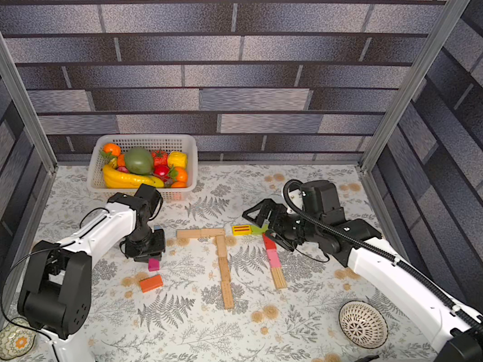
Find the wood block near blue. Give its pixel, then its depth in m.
(221, 241), 1.017 m
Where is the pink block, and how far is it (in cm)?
(274, 261), 97.4 cm
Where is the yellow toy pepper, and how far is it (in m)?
(179, 159), 1.160 m
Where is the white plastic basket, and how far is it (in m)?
(187, 143), 1.171 m
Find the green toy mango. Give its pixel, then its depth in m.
(139, 161), 1.103 m
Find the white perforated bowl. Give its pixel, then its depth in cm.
(362, 322), 84.9 cm
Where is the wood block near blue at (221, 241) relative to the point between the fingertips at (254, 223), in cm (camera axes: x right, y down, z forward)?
-6.6, 7.2, 19.9
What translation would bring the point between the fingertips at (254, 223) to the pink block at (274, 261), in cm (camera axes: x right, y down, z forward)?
8.7, 12.4, 15.5
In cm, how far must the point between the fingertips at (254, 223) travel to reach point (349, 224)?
25.7
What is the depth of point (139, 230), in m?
0.75
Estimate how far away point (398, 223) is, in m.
1.09
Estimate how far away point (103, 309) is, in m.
0.89
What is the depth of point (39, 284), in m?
0.49
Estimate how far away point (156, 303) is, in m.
0.90
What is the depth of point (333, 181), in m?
1.19
